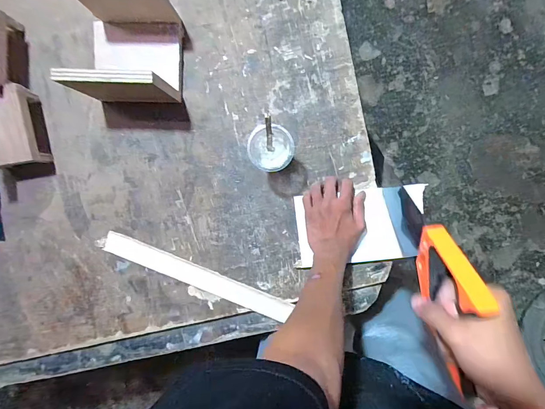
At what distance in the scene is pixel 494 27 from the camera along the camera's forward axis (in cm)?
122.1

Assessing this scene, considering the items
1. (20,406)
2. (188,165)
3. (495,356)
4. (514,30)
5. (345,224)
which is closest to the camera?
(495,356)

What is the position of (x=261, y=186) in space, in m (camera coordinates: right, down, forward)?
(-0.018, -0.033, 0.593)

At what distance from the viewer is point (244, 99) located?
0.58 metres

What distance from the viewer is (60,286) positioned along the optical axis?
0.64 metres

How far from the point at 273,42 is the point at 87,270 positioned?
0.54 m

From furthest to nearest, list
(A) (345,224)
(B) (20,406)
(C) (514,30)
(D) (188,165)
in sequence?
(B) (20,406) > (C) (514,30) > (D) (188,165) > (A) (345,224)

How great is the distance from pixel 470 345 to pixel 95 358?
0.67 m

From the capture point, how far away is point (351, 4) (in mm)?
1237

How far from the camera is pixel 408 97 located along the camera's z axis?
1271 mm

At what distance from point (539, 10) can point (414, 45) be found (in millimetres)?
520

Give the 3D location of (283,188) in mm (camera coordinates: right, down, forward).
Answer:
(22, -29, 590)

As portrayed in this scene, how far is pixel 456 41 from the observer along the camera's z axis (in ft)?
4.06

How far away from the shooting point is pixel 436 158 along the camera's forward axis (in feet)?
4.23

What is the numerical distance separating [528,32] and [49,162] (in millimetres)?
1665

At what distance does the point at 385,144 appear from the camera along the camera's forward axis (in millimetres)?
1287

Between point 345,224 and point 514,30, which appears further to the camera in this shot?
point 514,30

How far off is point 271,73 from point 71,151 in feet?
1.27

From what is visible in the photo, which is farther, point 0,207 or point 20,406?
point 20,406

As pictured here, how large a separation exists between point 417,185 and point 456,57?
1008mm

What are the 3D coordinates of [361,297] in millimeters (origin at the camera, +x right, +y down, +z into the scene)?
(177, 182, 610)

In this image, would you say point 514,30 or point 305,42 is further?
point 514,30

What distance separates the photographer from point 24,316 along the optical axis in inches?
25.29
